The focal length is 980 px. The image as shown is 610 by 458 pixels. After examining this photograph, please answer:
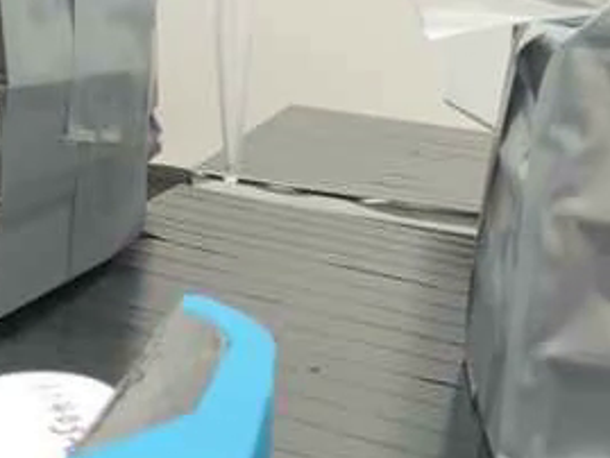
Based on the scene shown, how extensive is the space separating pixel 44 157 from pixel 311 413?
11.8 centimetres

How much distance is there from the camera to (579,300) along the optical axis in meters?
0.236

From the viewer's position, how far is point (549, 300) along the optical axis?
0.776 feet

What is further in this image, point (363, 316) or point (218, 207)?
point (218, 207)

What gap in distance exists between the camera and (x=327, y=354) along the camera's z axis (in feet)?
1.043

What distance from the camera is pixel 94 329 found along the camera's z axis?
0.321 m

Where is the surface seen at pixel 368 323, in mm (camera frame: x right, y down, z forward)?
(22, 33, 346)

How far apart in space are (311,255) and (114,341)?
0.121 metres

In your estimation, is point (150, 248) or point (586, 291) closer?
point (586, 291)

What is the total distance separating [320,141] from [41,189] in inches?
13.43

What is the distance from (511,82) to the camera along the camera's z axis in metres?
0.275

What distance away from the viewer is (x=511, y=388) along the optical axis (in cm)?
24.4

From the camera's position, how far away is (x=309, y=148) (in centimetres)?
61.5

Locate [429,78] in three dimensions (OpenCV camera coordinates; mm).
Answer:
(157, -190, 1236)

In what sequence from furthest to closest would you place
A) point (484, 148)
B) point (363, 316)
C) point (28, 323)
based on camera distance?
point (484, 148)
point (363, 316)
point (28, 323)

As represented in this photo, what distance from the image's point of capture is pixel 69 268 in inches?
13.55

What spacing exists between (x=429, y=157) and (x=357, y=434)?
38.0 cm
